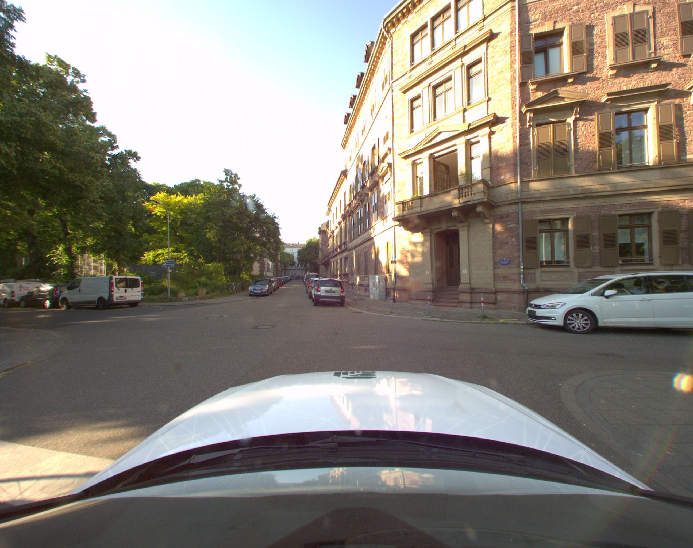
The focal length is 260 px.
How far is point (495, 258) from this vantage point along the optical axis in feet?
38.0

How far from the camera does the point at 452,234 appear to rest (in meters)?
14.5

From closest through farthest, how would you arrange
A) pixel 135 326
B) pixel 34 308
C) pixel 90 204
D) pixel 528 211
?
1. pixel 135 326
2. pixel 528 211
3. pixel 90 204
4. pixel 34 308

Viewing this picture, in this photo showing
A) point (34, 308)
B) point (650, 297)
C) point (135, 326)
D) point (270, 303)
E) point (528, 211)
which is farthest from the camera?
point (34, 308)

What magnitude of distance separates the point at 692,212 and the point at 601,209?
2.70 meters

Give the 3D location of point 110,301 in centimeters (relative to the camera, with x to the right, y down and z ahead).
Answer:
(-1395, 168, 1502)

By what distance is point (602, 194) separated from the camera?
10.1 m

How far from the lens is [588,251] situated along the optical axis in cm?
1027

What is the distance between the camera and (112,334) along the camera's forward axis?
8.08 metres

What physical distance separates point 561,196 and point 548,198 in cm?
45

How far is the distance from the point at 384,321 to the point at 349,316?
1.98 metres

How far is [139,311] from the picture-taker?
1418 cm

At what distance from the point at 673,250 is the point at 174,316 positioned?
20.0 meters

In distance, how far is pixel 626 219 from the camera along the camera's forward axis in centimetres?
1064

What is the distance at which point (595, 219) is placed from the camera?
10.3 metres

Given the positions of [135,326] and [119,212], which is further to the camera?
[119,212]

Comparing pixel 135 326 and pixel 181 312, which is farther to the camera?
pixel 181 312

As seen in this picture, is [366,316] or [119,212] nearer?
[366,316]

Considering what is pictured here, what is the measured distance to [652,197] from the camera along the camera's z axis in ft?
32.2

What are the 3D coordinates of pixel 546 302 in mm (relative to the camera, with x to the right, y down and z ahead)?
(5701, 867, 7586)

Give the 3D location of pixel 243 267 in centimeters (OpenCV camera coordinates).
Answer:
(-1315, -58, 3154)

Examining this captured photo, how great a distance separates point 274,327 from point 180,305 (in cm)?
1261

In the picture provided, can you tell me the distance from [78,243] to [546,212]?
34.1 metres
